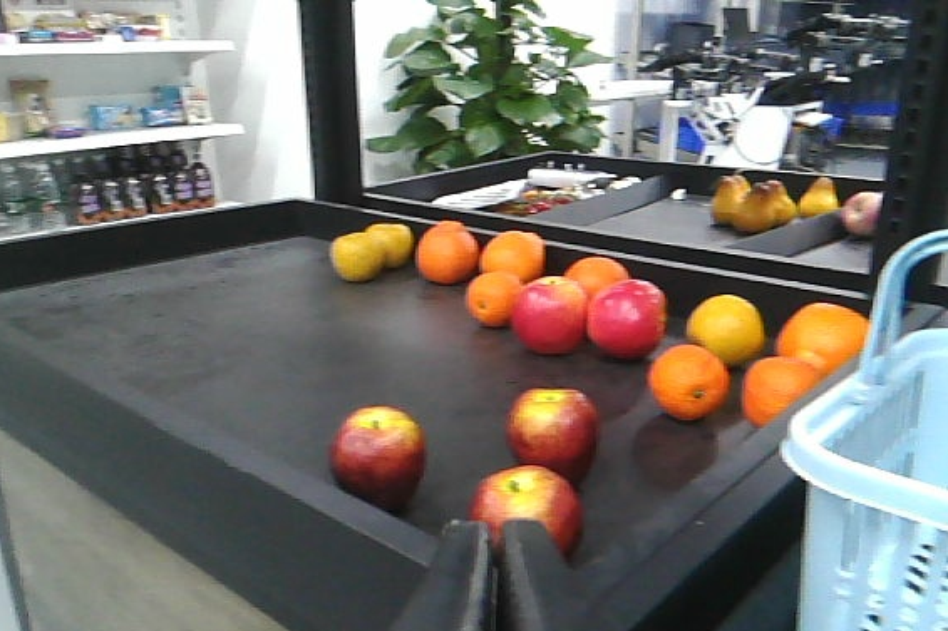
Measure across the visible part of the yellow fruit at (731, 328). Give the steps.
Physical span ≈ 8.7 cm
Opposite edges: (697, 306), (763, 349)
Span in the image = √((763 − 697)² + (349 − 306)²) = 79 px
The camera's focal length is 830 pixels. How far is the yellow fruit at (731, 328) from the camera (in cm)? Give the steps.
Depth = focal length × physical span / span in the image = 830 × 8.7 / 79 = 91.4 cm
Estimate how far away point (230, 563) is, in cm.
65.2
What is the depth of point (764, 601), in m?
0.545
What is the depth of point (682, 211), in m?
1.801
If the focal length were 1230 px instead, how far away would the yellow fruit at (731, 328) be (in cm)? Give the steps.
Depth = focal length × physical span / span in the image = 1230 × 8.7 / 79 = 135.5 cm
